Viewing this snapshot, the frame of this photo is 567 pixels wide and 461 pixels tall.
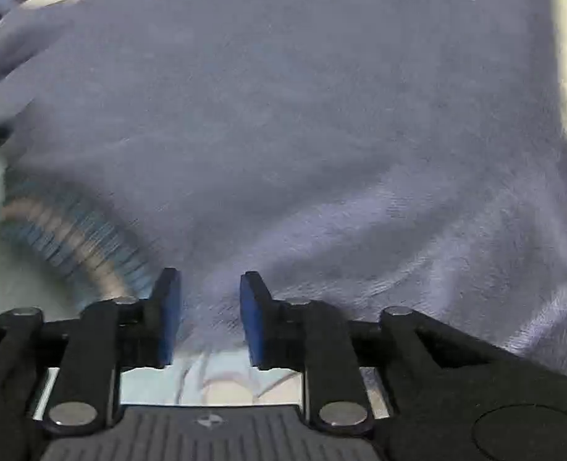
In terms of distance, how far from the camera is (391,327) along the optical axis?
0.091 meters

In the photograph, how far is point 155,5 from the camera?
337 mm

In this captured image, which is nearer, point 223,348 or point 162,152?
point 223,348

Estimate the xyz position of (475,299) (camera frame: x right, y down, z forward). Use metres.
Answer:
(0.082, 0.031, 0.184)

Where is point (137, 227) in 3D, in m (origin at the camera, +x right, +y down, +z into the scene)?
(-0.072, -0.001, 0.220)

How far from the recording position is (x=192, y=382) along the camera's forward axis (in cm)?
18.7

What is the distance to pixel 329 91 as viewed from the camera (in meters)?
0.255

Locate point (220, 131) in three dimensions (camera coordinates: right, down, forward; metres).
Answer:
(-0.035, -0.055, 0.250)

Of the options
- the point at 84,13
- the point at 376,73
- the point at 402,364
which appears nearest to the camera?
the point at 402,364

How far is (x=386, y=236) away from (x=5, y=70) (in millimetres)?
348

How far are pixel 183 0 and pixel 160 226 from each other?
8.55 inches

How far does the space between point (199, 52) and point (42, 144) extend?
0.123 metres

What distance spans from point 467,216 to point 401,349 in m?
0.140

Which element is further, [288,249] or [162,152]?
[162,152]

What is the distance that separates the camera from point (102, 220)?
0.219 metres

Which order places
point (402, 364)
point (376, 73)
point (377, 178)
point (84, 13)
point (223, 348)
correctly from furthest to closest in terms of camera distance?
point (84, 13), point (376, 73), point (377, 178), point (223, 348), point (402, 364)

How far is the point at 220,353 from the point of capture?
0.191 m

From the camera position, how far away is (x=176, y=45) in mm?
301

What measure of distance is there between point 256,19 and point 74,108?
5.71 inches

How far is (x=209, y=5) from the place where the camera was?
32.3 centimetres

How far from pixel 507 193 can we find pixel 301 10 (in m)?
0.196

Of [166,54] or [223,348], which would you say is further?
[166,54]

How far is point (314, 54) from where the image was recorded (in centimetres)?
27.5
